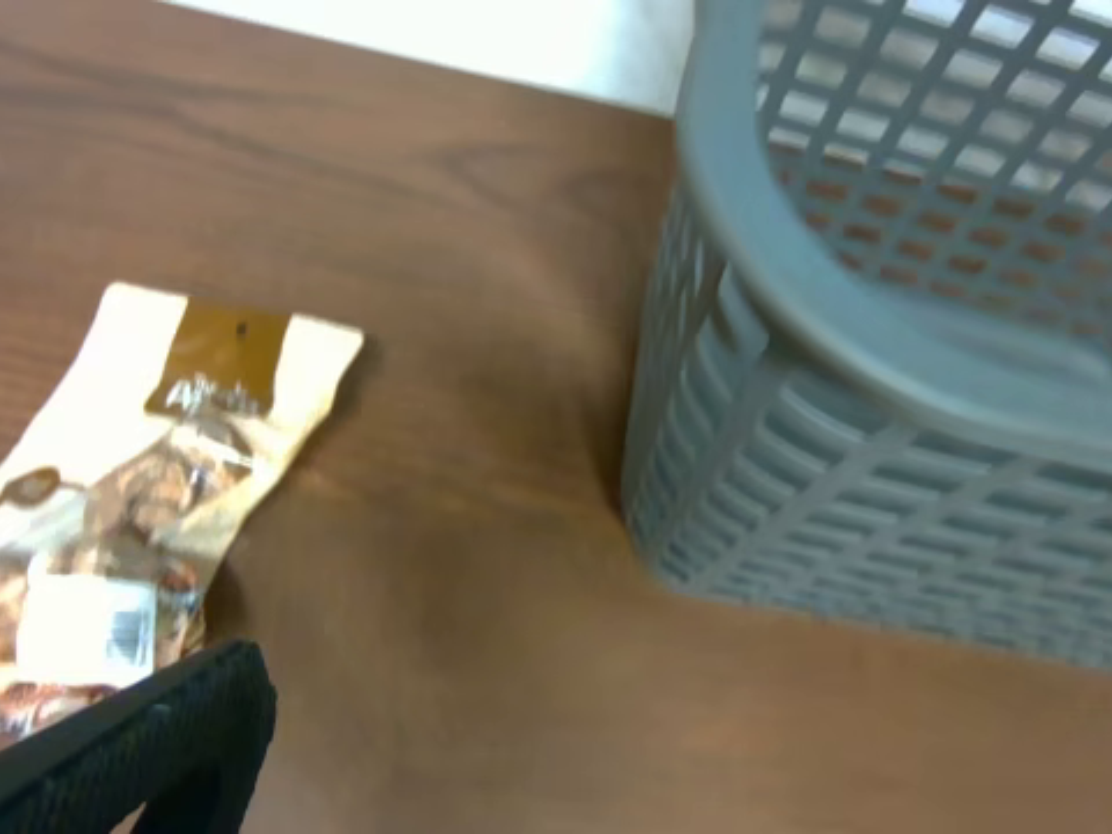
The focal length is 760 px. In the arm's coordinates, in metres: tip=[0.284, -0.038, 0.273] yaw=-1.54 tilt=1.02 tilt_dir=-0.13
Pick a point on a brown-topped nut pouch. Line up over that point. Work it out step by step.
Brown-topped nut pouch: at (42, 603)
Spot straight below the gripper: (462, 812)
Gap right in the image ≈ -0.171 m
Gap up in the image ≈ 0.065 m
Image right, in the arm's axes = (cos(yaw), sin(yaw)) = (cos(-1.54), sin(-1.54)) = (0.031, -1.000)
Image up, in the arm's axes = (-sin(yaw), cos(yaw)) = (1.000, 0.031)
Move = gap right × image right + gap up × image up = -0.171 × (0.031, -1.000) + 0.065 × (1.000, 0.031) = (0.060, 0.173) m
New position = tip + move = (0.284, -0.038) + (0.060, 0.173) = (0.344, 0.135) m
Length of the move = √(0.060² + 0.173²) = 0.183 m
Lined up before the move (within 0.02 m)? 0.183 ≥ 0.02, so no
